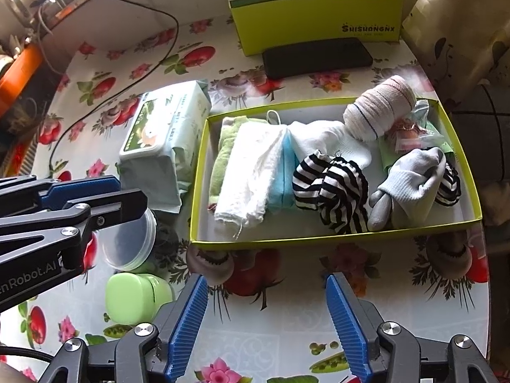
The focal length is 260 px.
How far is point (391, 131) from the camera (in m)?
0.23
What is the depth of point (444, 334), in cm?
18.0
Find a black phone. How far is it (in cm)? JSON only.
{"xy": [345, 53], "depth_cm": 32.0}
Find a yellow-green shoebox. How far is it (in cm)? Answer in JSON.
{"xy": [369, 17], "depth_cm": 29.3}
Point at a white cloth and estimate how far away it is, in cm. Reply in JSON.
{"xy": [255, 157], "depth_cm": 21.4}
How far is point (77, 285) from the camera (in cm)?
28.0
